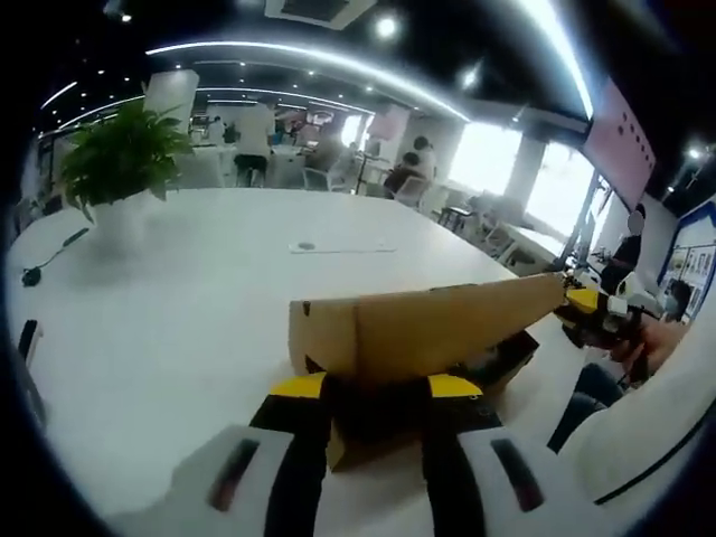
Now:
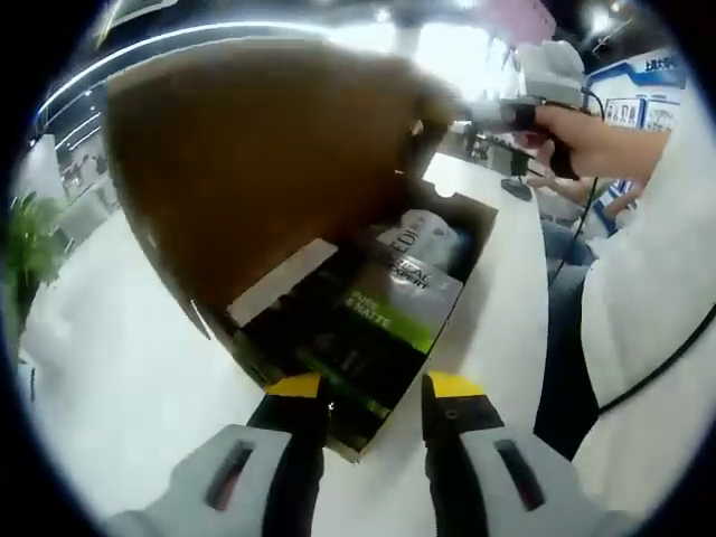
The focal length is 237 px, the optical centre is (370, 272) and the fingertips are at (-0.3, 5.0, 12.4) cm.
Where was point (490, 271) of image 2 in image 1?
[527, 396]
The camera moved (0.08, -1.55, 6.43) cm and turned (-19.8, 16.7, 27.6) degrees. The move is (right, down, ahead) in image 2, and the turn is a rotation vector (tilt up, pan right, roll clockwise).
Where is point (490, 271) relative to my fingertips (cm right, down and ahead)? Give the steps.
In image 1: (527, 396)
Lens distortion: too large to triangulate
Estimated depth ≈ 31.2 cm
Right of the camera ≈ 17.4 cm
Down from the camera ≈ -0.2 cm
From the fingertips = (right, down, depth) − fingertips = (17.4, -0.2, 31.2) − (-0.3, 5.0, 12.4) = (17.7, -5.2, 18.8) cm
Is that point where the fingertips would close? no
